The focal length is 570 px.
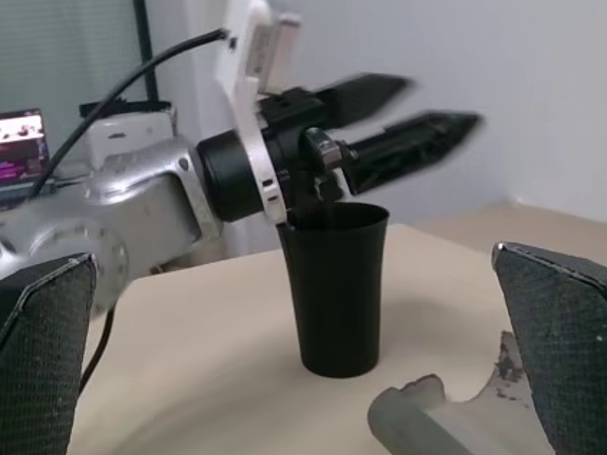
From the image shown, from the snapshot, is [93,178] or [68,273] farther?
[93,178]

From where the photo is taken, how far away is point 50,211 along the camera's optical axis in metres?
0.263

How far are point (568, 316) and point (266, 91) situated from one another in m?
0.249

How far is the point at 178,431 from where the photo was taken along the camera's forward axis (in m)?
0.362

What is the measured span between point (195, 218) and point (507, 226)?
0.558 m

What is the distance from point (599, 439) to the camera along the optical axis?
76 millimetres

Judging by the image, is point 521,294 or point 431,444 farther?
point 431,444

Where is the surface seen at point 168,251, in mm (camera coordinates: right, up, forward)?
(-72, -13, 297)

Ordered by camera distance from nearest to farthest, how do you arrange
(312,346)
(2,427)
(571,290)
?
(2,427), (571,290), (312,346)

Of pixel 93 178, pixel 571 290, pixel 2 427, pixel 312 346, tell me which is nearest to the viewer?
pixel 2 427

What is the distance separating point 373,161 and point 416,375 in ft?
0.588

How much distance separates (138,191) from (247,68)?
0.086 meters

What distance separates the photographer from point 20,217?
26.1 centimetres

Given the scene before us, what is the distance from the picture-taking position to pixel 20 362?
0.218 feet

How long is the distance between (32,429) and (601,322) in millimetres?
74

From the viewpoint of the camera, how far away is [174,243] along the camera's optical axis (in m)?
0.298

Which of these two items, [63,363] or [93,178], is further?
[93,178]

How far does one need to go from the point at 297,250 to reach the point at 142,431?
15.8cm

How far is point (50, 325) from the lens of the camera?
77 millimetres

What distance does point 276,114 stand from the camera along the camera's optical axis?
30.5 centimetres

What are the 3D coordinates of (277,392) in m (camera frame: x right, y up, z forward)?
(-0.018, -0.117, 0.402)

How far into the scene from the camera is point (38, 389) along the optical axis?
0.232 feet

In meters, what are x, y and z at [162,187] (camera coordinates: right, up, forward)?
(-0.072, 0.021, 0.286)
